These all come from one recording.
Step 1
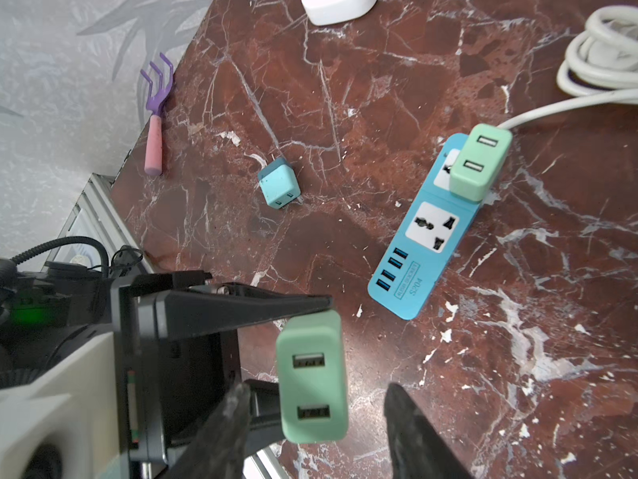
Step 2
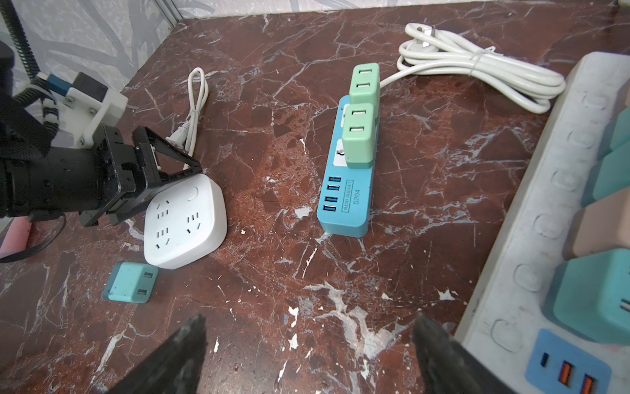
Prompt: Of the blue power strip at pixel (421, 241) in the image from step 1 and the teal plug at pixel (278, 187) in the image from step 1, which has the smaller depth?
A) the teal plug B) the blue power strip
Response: B

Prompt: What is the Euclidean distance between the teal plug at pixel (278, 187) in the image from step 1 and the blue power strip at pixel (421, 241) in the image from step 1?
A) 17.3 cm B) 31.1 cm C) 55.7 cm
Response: A

